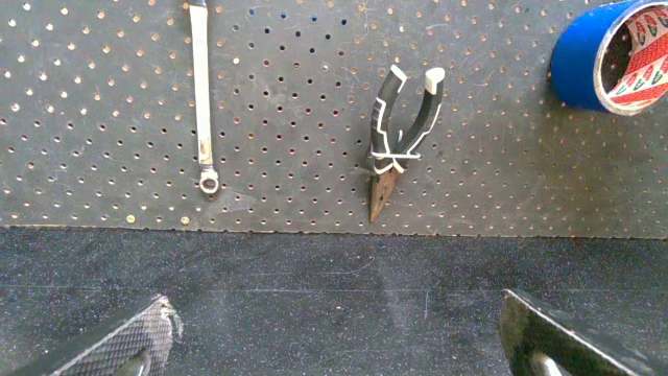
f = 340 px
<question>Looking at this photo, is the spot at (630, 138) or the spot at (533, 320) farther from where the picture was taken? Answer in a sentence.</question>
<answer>I think the spot at (630, 138).</answer>
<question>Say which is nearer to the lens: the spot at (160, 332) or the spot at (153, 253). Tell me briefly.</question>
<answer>Going with the spot at (160, 332).</answer>
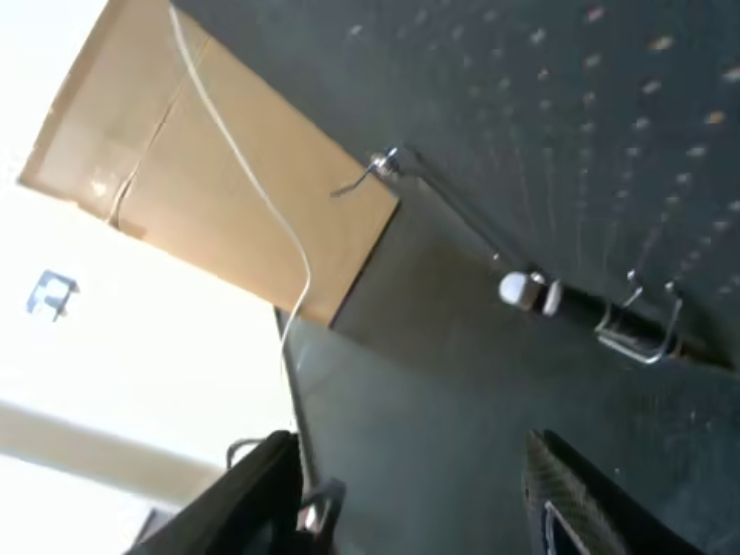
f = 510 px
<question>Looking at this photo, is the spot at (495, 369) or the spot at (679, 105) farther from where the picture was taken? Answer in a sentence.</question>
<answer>I think the spot at (495, 369).</answer>
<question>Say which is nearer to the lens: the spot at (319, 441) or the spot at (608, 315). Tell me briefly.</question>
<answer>Going with the spot at (608, 315).</answer>
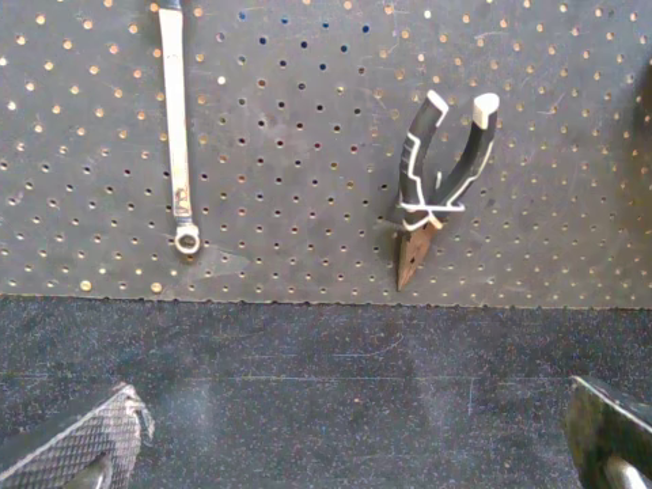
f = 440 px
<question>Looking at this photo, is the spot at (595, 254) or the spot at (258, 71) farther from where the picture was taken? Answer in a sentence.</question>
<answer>I think the spot at (595, 254).</answer>
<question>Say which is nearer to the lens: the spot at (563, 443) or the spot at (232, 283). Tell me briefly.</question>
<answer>Going with the spot at (563, 443).</answer>
